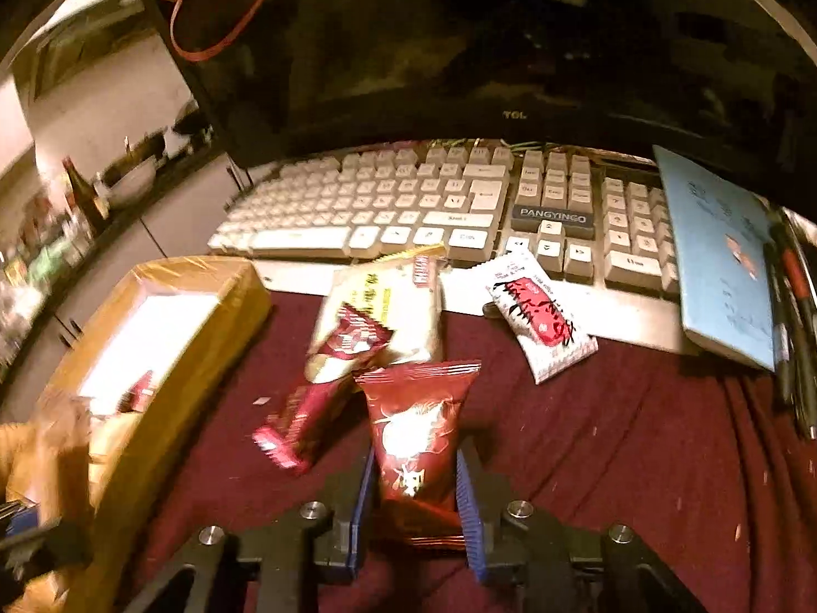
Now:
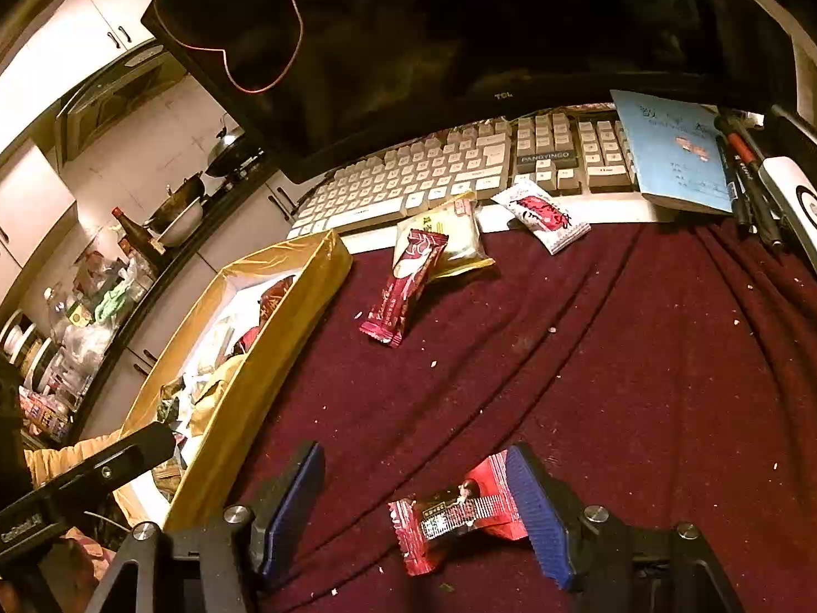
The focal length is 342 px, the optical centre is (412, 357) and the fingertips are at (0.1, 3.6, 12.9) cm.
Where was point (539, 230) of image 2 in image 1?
[527, 337]
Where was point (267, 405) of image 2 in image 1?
[153, 493]
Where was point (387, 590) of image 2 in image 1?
out of view
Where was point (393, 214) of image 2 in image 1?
[333, 251]
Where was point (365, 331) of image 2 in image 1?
[266, 436]
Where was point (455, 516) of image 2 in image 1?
out of view
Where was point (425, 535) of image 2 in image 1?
out of view
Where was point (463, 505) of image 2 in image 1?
out of view
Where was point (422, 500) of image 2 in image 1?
out of view
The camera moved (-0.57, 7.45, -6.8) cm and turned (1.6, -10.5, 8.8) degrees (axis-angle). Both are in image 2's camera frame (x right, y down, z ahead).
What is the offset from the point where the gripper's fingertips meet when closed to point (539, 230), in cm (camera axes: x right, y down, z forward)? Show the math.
Match in image 1: (527, 337)
Lens distortion: too large to triangulate
Estimated depth ≈ 22.2 cm
Right of the camera ≈ 9.1 cm
Down from the camera ≈ -9.1 cm
Offset = (right, down, depth) − fingertips = (9.1, -9.1, 22.2) − (0.1, 3.6, 12.9) = (9.0, -12.7, 9.3) cm
Is that point where the fingertips would close? no
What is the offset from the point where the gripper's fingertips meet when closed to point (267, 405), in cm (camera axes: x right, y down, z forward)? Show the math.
Match in image 1: (153, 493)
Lens distortion: too large to triangulate
Estimated depth ≈ 24.0 cm
Right of the camera ≈ -11.0 cm
Down from the camera ≈ 3.6 cm
Offset = (right, down, depth) − fingertips = (-11.0, 3.6, 24.0) − (0.1, 3.6, 12.9) = (-11.1, 0.0, 11.1) cm
Is that point where the fingertips would close? no
